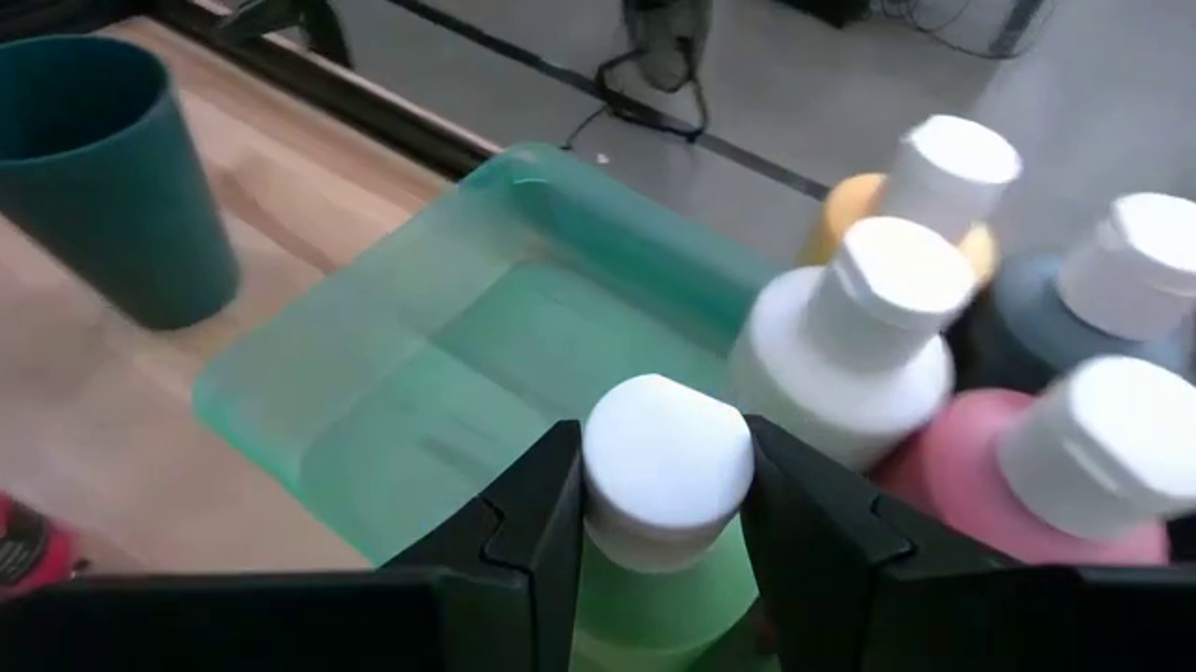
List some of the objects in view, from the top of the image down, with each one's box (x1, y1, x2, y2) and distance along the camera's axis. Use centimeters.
dark green cup: [0, 35, 239, 329]; 21.0 cm
yellow bottle: [798, 116, 1022, 286]; 14.7 cm
green plastic tray: [194, 146, 779, 562]; 27.8 cm
black bottle: [951, 194, 1196, 394]; 13.7 cm
white bottle: [731, 217, 975, 470]; 13.2 cm
pink bottle: [873, 357, 1196, 566]; 10.3 cm
red bottle: [0, 493, 75, 599]; 20.9 cm

